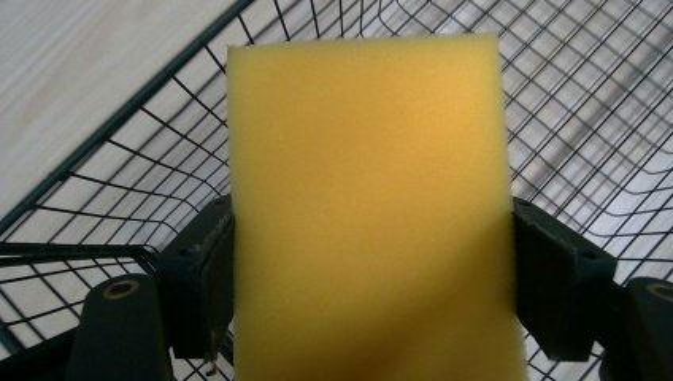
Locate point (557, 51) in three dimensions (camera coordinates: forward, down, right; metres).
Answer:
(0.169, -0.068, 0.110)

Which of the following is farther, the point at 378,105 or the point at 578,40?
the point at 578,40

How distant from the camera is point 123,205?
167 mm

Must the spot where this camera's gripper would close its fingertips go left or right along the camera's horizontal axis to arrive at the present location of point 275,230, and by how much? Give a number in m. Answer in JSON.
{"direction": "left", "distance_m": 0.025}

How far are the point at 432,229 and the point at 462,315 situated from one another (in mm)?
21

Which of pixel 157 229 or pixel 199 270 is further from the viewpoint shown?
pixel 157 229

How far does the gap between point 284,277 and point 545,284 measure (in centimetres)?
5.7

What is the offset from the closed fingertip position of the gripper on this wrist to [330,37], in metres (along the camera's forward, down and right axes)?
(0.062, -0.084, -0.013)

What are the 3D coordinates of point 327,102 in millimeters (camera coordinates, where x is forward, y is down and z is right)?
(81, -21, -2)

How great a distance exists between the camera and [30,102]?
178 mm

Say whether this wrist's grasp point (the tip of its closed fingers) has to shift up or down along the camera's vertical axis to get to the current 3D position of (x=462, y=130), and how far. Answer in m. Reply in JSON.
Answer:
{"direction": "up", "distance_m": 0.021}

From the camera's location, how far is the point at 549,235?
0.072 metres

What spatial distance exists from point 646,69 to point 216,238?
21.3 cm

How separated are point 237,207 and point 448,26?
15.0cm

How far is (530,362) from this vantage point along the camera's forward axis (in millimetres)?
148

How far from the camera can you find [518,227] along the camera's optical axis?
81mm

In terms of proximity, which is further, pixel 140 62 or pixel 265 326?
pixel 140 62

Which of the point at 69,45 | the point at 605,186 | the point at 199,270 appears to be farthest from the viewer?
the point at 69,45

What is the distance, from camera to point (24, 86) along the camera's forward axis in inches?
7.05

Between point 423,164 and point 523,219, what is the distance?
0.088 feet

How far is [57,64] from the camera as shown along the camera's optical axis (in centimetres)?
18.0

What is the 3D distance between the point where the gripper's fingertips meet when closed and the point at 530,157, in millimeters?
98

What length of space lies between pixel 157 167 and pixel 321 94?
12.3cm

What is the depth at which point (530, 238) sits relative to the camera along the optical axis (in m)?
0.077

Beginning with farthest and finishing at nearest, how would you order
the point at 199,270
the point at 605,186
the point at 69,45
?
the point at 69,45, the point at 605,186, the point at 199,270

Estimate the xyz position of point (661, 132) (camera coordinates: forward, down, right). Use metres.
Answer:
(0.162, -0.027, 0.155)

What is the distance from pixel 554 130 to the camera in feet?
0.536
